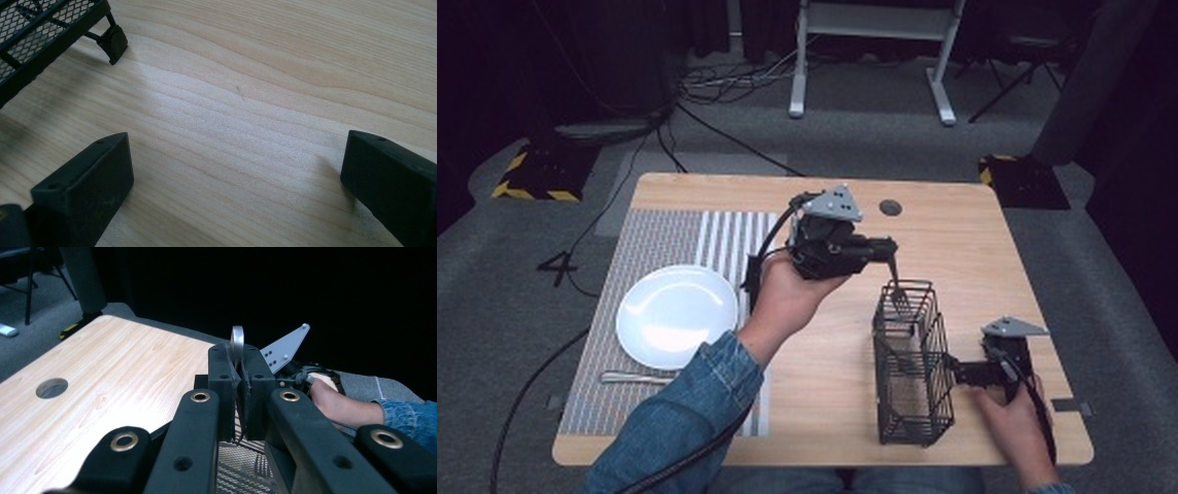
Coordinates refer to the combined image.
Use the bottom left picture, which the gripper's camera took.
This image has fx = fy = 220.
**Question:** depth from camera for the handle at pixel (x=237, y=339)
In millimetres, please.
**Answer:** 101 mm

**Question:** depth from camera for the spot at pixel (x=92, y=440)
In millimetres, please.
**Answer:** 337 mm

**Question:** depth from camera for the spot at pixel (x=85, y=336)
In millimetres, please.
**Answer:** 514 mm

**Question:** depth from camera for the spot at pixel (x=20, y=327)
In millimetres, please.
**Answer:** 1525 mm

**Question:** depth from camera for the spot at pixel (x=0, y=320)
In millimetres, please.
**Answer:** 1560 mm

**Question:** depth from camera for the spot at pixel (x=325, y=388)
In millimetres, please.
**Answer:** 335 mm

